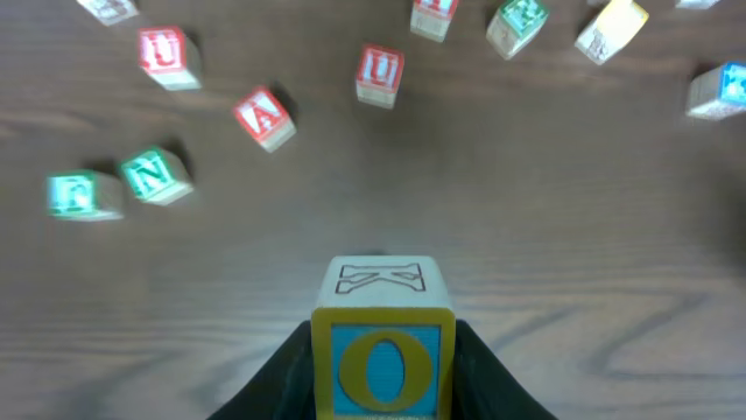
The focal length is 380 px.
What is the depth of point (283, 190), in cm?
30.1
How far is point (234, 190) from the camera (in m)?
0.299
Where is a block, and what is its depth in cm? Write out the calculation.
Pixel: (381, 319)
Edges: (311, 338), (454, 338)
Size in pixels = 454 − 311 = 143 px
Actual size ≈ 2.8 cm
Distance = focal length × actual size / size in pixels = 380 × 2.8 / 143 = 7.4 cm
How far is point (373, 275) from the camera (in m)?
0.090
